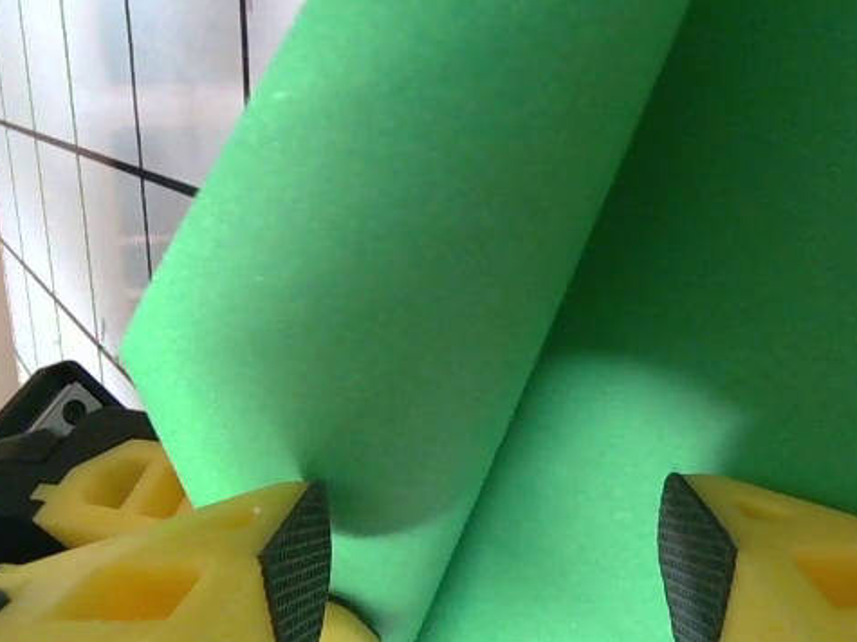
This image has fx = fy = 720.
How far ahead along the tool axis is the sheet at (769, 137) from the TCP? -> roughly 0.013 m
Does pointing the jaws straight at the sheet at (769, 137) require an upward or a downward shift in the gripper camera image? -> up
The sheet at (769, 137), relative to the gripper: left side or right side? -> right
